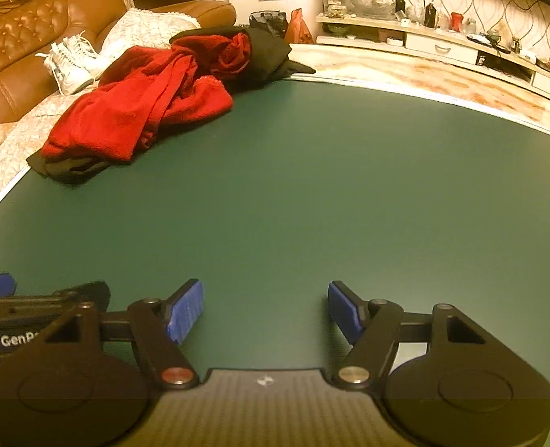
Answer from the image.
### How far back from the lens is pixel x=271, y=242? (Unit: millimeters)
192 millimeters

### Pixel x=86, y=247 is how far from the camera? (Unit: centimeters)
19.6 centimeters

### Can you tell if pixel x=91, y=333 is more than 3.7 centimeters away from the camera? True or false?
true

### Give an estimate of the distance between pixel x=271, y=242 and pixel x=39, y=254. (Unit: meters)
0.197 meters

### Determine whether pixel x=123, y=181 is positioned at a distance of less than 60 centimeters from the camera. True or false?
true

